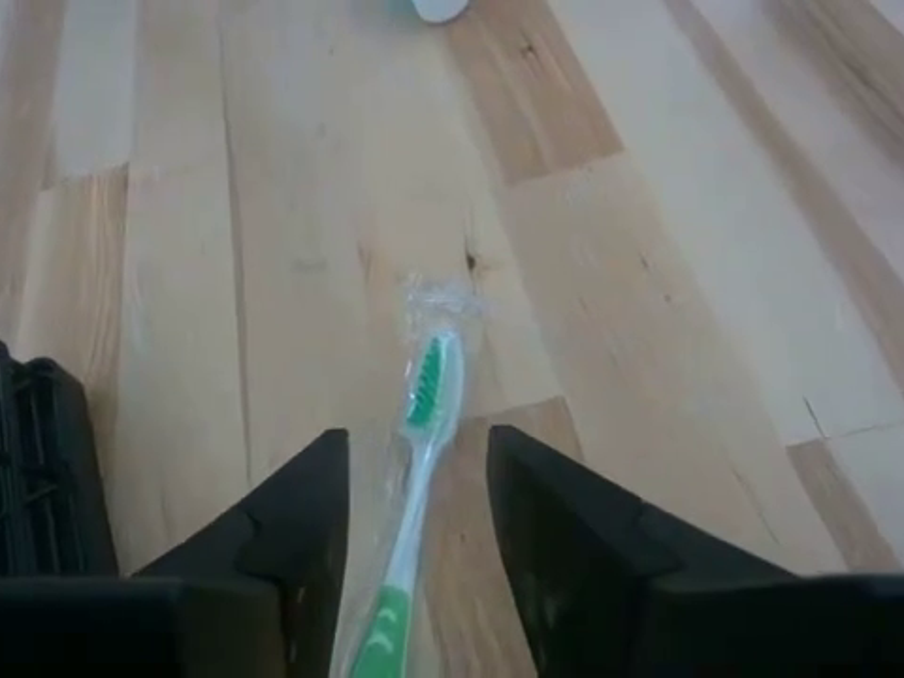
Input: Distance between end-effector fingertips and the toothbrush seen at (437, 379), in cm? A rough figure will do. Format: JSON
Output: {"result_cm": 5}
